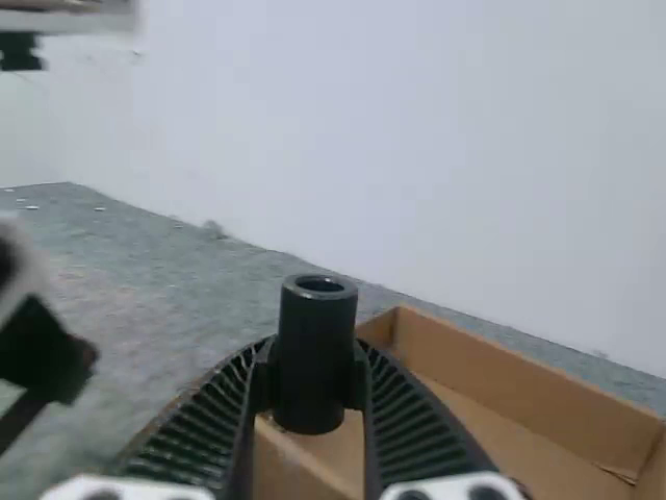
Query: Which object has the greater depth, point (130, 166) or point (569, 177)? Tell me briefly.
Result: point (130, 166)
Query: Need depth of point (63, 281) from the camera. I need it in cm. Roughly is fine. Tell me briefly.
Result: Somewhere near 37 cm.
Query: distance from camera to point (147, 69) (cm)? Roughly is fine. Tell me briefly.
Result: It's 54 cm away.
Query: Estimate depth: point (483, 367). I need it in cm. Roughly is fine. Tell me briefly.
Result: Its depth is about 29 cm.
